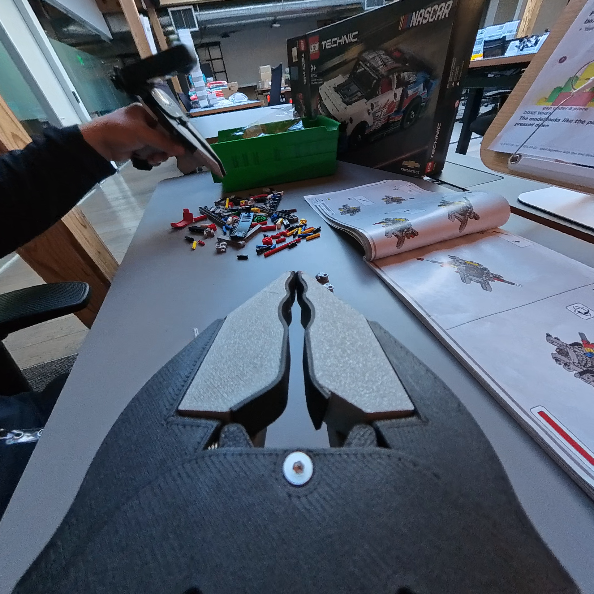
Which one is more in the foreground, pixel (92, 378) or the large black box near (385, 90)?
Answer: It's pixel (92, 378).
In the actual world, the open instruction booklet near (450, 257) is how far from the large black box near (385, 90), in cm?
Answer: Roughly 42.5 centimeters in a straight line.
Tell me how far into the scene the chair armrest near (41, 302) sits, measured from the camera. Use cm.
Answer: Somewhere near 35.5 centimeters.
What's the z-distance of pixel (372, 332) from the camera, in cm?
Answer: I'd say 9.0 centimeters.
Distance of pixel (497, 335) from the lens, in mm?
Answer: It's about 208 millimeters away.
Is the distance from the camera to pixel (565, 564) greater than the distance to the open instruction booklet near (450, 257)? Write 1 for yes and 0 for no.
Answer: 0
